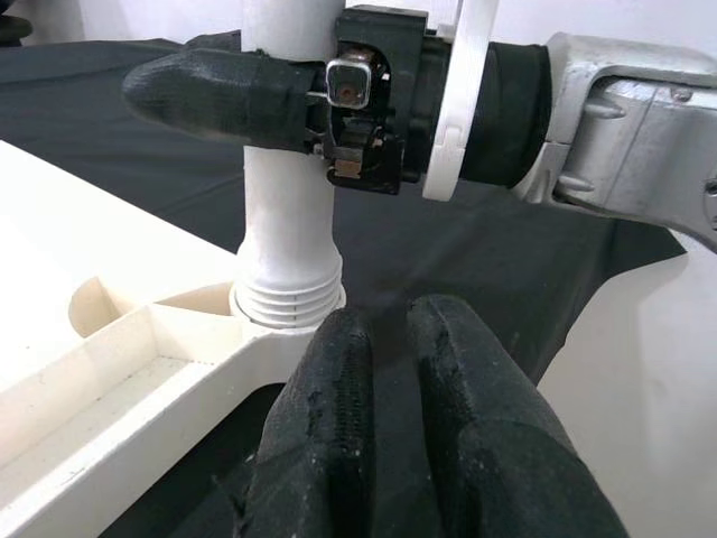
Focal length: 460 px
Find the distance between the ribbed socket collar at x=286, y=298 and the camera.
21.7 cm
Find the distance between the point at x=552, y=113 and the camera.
13.7 cm
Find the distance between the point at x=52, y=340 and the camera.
24.3 cm
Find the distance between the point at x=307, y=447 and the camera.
6.0 cm
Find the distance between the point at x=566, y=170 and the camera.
14.7 cm
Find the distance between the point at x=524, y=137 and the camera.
14.1 cm
